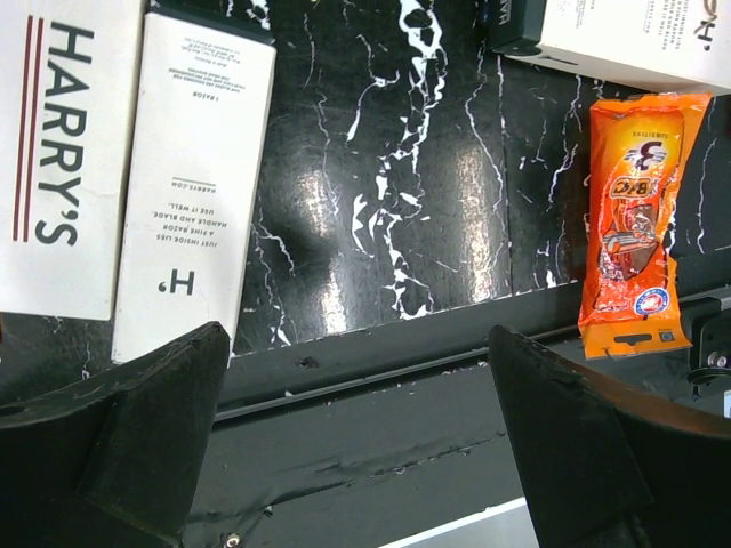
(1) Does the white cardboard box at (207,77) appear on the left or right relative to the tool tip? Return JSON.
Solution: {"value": "left"}
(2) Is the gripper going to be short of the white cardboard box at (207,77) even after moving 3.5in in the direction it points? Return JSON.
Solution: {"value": true}
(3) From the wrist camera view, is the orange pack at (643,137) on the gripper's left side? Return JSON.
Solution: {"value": false}
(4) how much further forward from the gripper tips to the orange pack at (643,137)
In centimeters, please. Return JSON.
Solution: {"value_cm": 17.2}
